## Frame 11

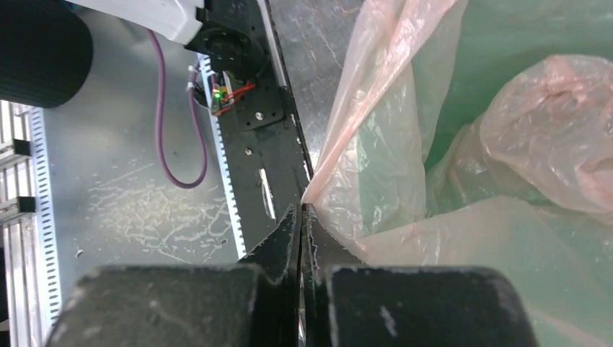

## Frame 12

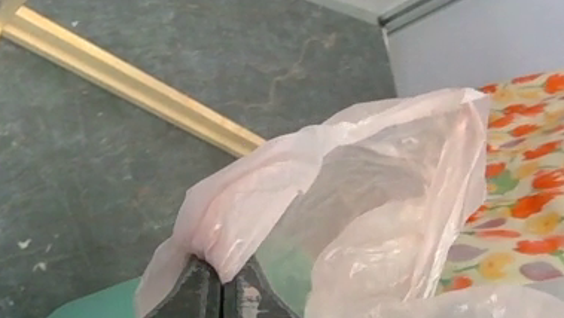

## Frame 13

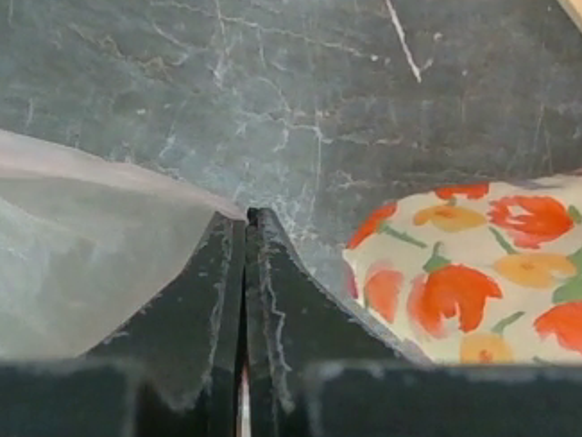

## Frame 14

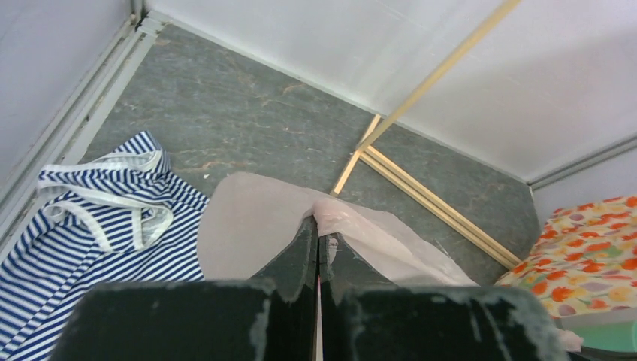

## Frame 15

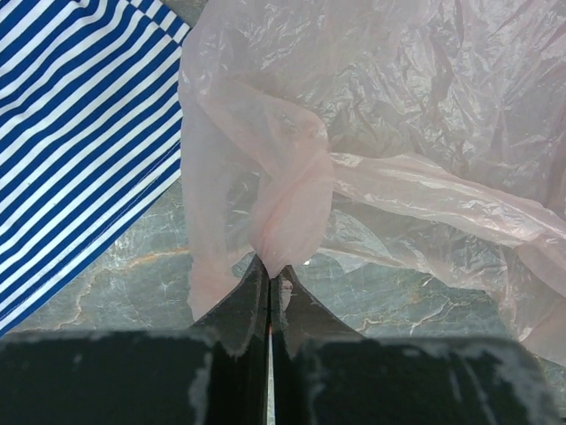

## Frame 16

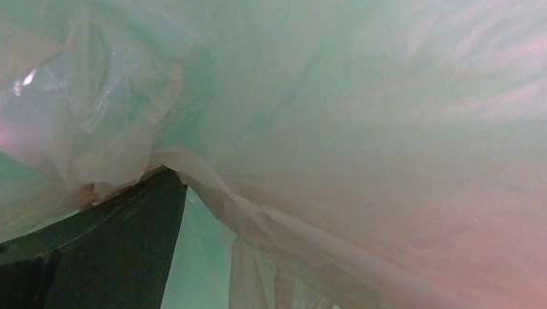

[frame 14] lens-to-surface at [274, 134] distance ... 67.7 centimetres.
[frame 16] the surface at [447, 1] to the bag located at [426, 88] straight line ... 3.4 centimetres.
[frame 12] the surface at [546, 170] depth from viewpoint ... 58.8 centimetres.
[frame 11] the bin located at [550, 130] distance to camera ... 21.9 centimetres.
